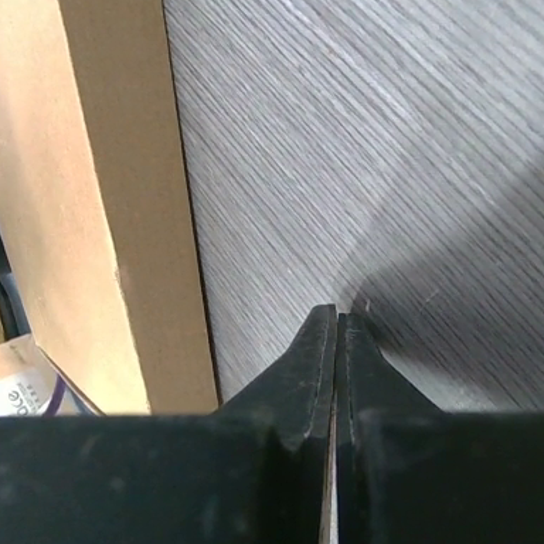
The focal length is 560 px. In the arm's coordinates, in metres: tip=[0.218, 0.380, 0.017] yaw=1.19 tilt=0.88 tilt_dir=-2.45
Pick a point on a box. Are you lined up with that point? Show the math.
Box: pixel (55, 43)
Spot straight below the gripper: (346, 317)
Offset right in the image ≈ -0.081 m
Offset up in the image ≈ 0.066 m
Image right, in the arm's axes = (cos(yaw), sin(yaw)) = (cos(1.19), sin(1.19)) = (0.372, 0.928)
Image up, in the arm's axes = (-sin(yaw), cos(yaw)) = (-0.928, 0.372)
Move = offset right × image right + offset up × image up = -0.081 × (0.372, 0.928) + 0.066 × (-0.928, 0.372) = (-0.091, -0.051) m
New position = tip + move = (0.218, 0.380) + (-0.091, -0.051) = (0.127, 0.329) m
Length of the move = √((-0.091)² + (-0.051)²) = 0.104 m
Lined up (within 0.02 m)? 0.104 ≥ 0.02, so no
